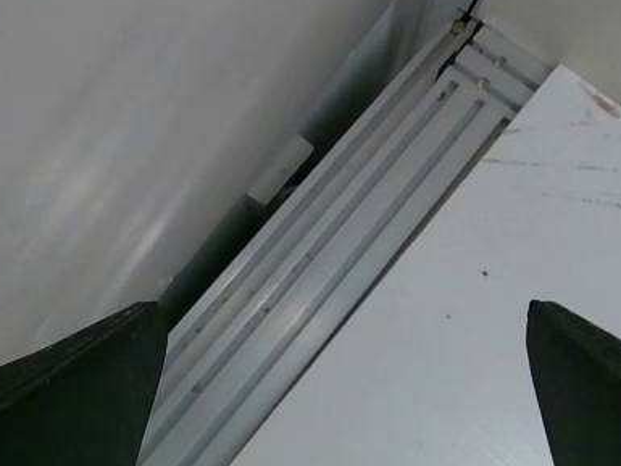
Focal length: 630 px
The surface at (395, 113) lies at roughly 588 mm from the camera.
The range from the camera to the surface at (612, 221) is 524 mm.
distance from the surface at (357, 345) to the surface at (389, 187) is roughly 144 mm
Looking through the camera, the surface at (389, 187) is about 551 mm away.
